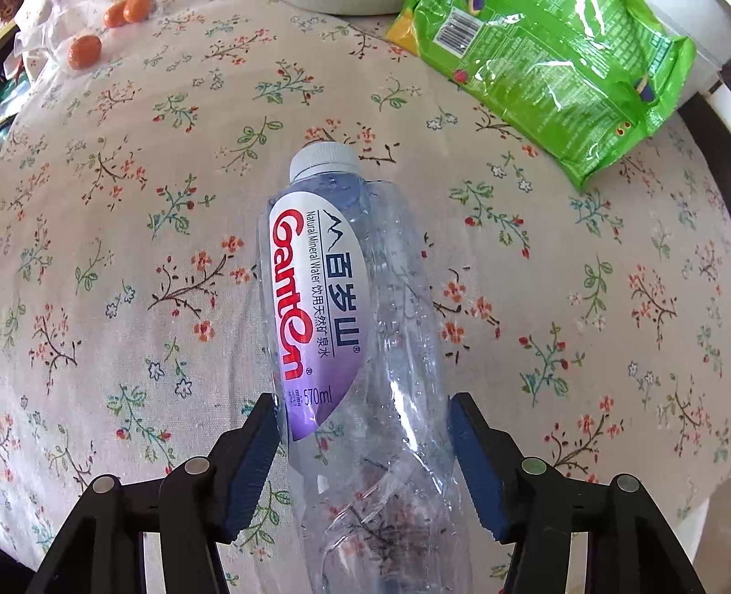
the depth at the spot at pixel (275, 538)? 12.1cm
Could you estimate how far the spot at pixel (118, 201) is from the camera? 15.8cm
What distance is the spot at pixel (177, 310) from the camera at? 14.5cm
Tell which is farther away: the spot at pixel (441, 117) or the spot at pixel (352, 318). the spot at pixel (441, 117)
